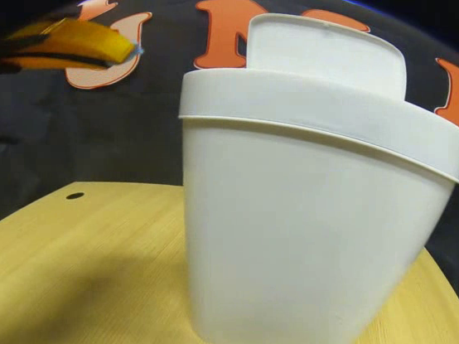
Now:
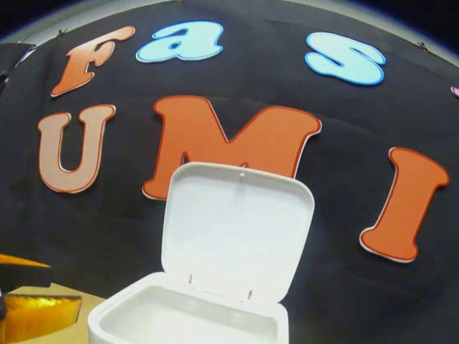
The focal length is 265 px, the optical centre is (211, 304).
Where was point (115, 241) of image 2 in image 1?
[166, 118]
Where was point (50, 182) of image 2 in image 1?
[82, 83]
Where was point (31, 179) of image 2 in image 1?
[63, 86]
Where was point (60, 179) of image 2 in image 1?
[93, 77]
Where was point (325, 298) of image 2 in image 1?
hidden
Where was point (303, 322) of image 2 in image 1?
hidden
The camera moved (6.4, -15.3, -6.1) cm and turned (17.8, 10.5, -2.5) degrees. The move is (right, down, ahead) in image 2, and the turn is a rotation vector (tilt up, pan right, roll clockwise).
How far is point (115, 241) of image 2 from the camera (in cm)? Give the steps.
Same point in image 1: (166, 118)
Lens distortion: too large to triangulate
Depth by eye ≈ 63.8 cm
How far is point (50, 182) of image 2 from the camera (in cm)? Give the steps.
Same point in image 1: (82, 83)
Lens distortion: too large to triangulate
Depth by eye ≈ 57.6 cm
